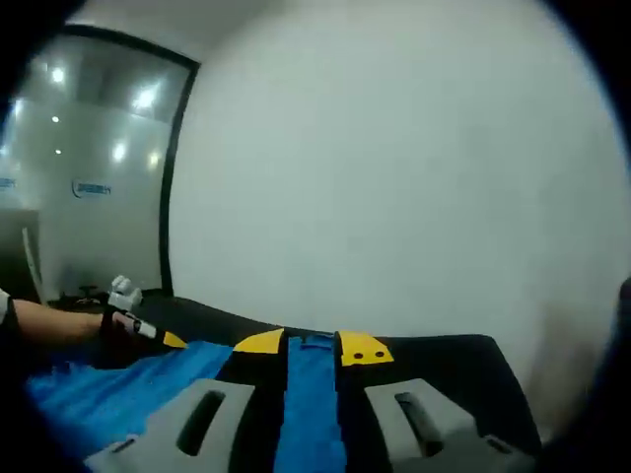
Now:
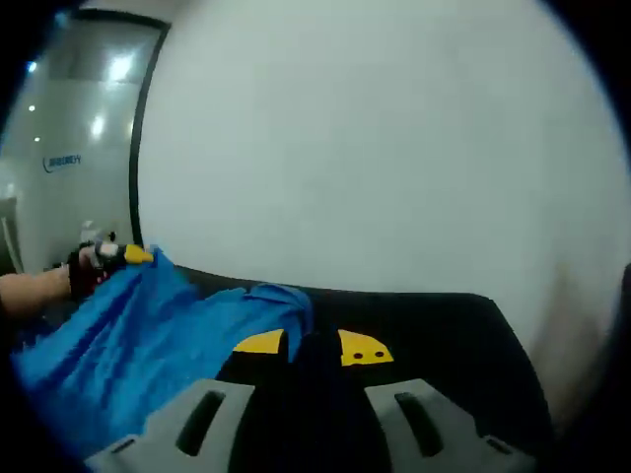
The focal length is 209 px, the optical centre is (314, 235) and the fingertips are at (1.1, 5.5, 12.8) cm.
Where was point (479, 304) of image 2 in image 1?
[478, 340]
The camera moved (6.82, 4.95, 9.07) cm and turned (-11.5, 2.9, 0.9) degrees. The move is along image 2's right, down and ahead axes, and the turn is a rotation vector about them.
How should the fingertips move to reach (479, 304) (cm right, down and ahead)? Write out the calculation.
Same point in image 1: (478, 340)
Lens distortion: too large to triangulate
Depth ~ 22.0 cm
Right of the camera ~ 24.1 cm
Down from the camera ~ 10.1 cm
Offset = (right, down, depth) - fingertips = (24.1, 10.1, 22.0) - (1.1, 5.5, 12.8) = (23.0, 4.6, 9.2) cm
Would the fingertips close on that exact spot? no
